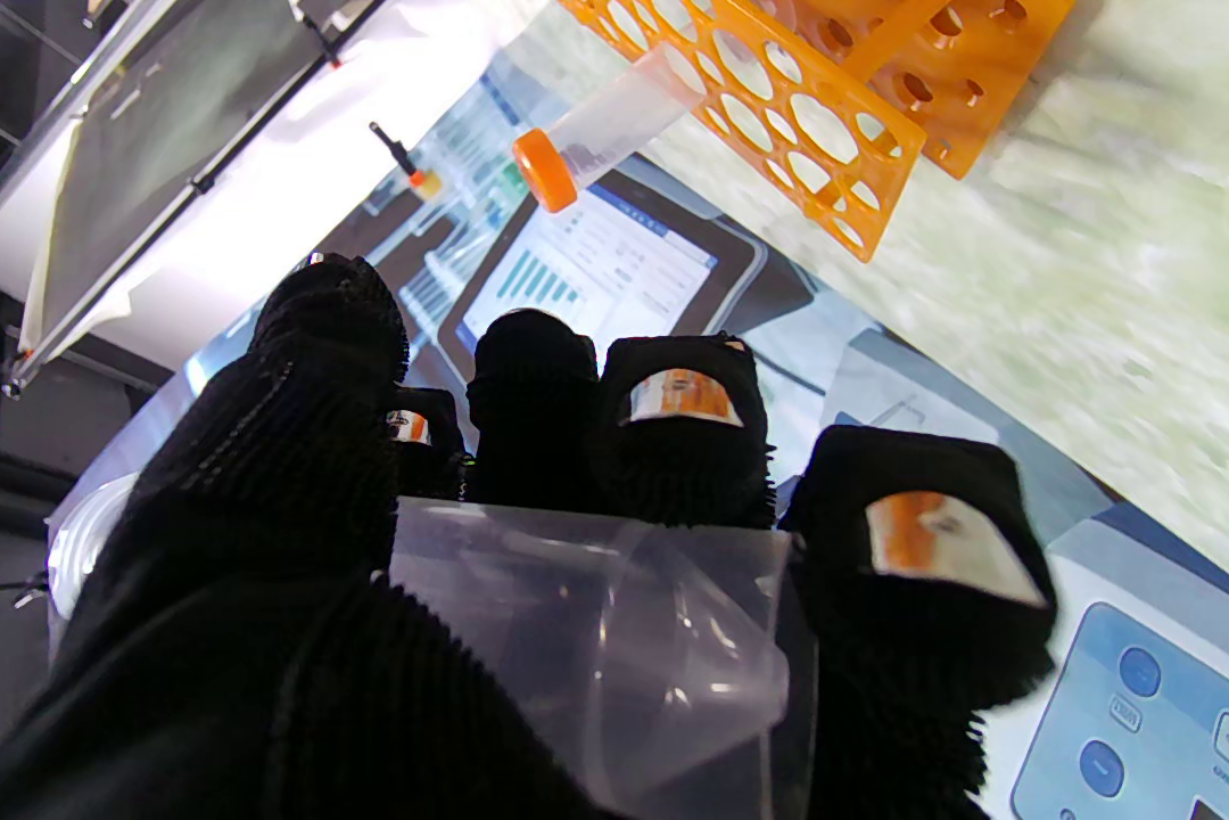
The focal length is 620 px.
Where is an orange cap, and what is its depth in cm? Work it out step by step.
Location: (536, 155)
Endpoints: (523, 134), (565, 206)
Apparent size = sqrt((565 - 523)**2 + (206 - 134)**2) = 83 px
True size ~ 3.3 cm
Depth = focal length * true size / apparent size = 620 * 3.3 / 83 = 24.7 cm
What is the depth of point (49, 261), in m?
1.650
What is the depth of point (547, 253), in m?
0.884
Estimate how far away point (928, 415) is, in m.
0.557
